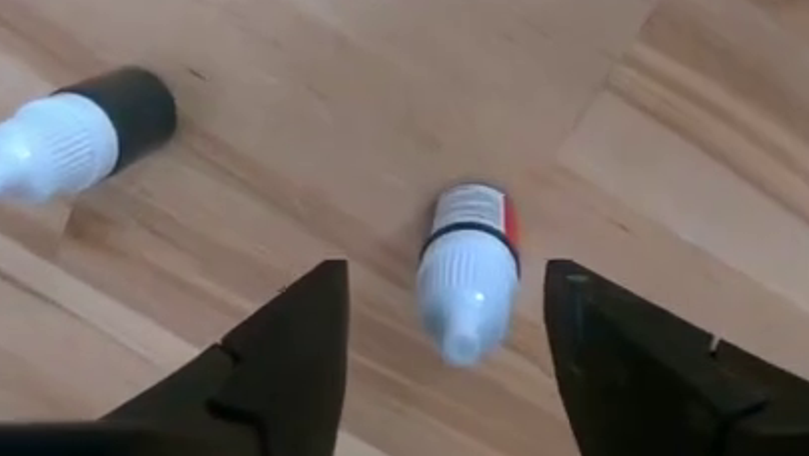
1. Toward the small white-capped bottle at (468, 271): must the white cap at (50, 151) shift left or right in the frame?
Right
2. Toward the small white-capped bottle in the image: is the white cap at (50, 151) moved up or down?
Down
